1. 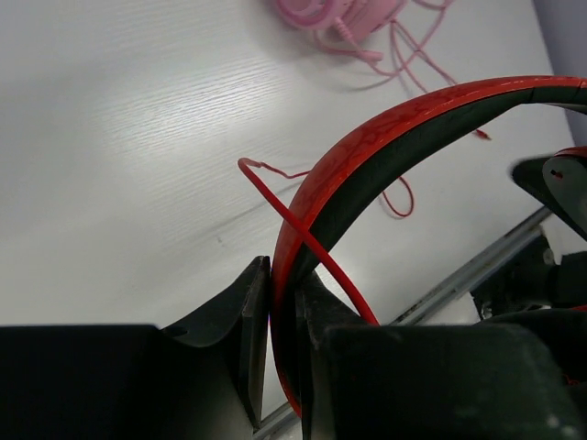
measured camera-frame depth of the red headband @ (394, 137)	10.5 cm
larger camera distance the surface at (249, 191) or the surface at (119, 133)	the surface at (249, 191)
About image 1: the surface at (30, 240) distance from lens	30.0 cm
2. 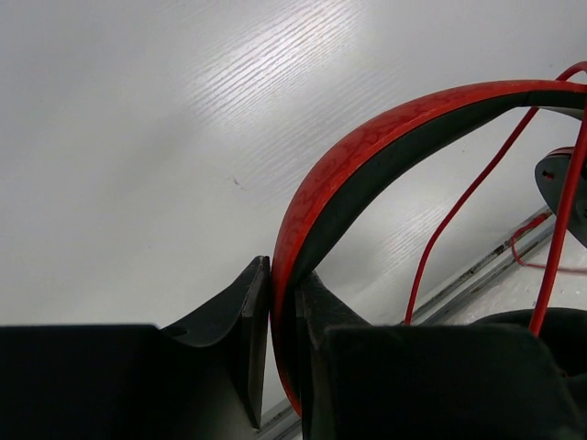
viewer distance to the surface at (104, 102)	29.5 cm
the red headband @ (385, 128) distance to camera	10.7 cm
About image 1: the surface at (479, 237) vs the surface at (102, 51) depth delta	21.0 cm
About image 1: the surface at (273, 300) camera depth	11.6 cm
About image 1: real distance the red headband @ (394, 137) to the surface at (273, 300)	6.2 cm
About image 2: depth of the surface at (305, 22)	31.2 cm
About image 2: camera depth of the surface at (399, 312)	34.2 cm
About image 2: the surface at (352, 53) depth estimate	31.9 cm
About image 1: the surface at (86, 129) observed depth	32.1 cm
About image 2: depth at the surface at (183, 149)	30.6 cm
